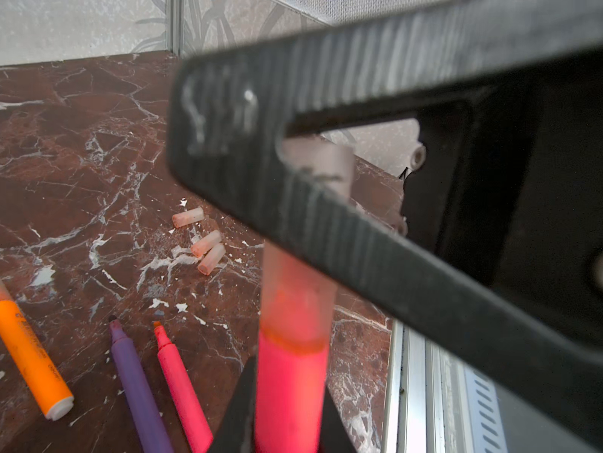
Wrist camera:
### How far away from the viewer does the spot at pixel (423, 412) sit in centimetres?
Roughly 7.9 centimetres.

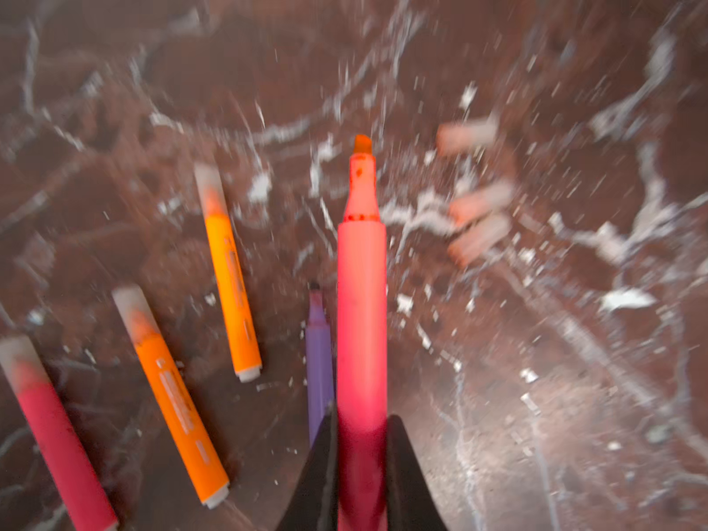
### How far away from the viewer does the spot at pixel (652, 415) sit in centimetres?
Roughly 16.2 centimetres.

